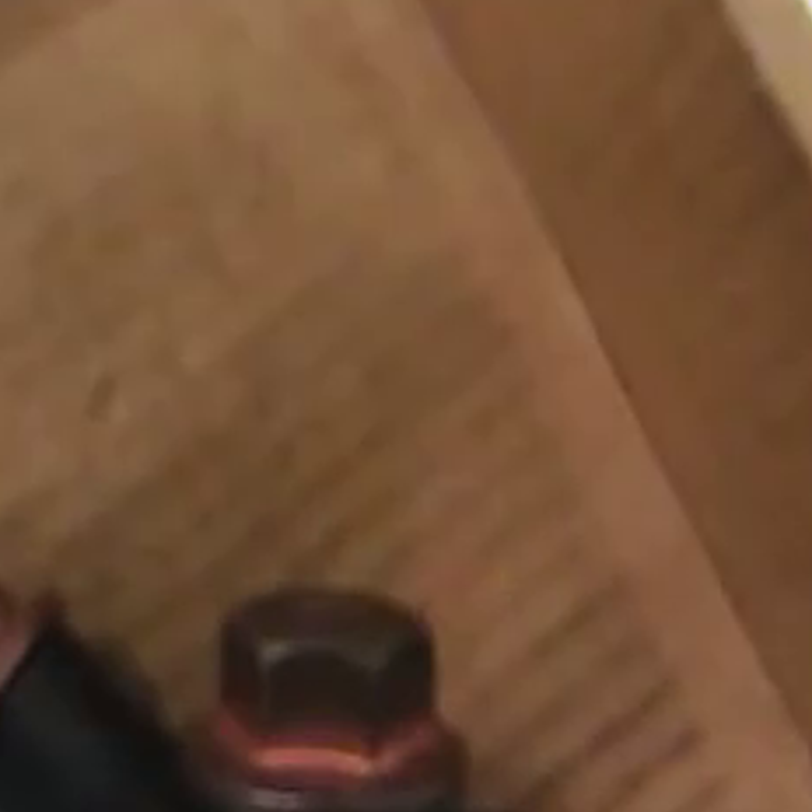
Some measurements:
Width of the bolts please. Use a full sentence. The span of the bolts from edge to edge is 0.5 inches.
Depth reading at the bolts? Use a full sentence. The bolts has a depth from the camera of 4.1 inches.
